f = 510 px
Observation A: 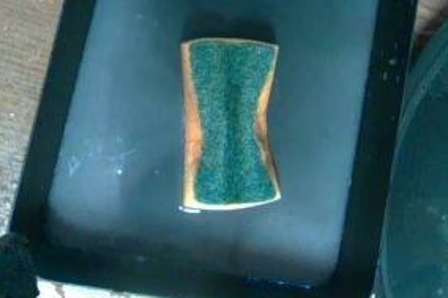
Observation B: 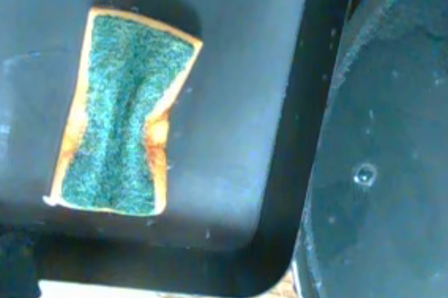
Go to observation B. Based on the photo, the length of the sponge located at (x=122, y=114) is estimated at 9.3 centimetres.
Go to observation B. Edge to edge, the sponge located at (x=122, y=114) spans 4.7 centimetres.
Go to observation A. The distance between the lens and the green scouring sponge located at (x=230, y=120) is 27.7 centimetres.
